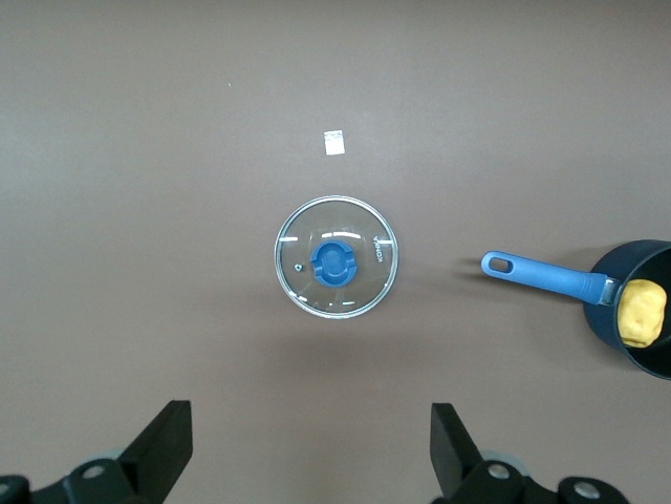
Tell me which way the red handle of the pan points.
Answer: The handle is blue, and it points left.
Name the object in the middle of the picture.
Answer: It is a round, clear lid with a blue knob.
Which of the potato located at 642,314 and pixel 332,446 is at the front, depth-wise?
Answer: potato located at 642,314
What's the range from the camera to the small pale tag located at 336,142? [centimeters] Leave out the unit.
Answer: 54.7
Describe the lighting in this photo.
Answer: Soft and fairly even, with faint shadows.
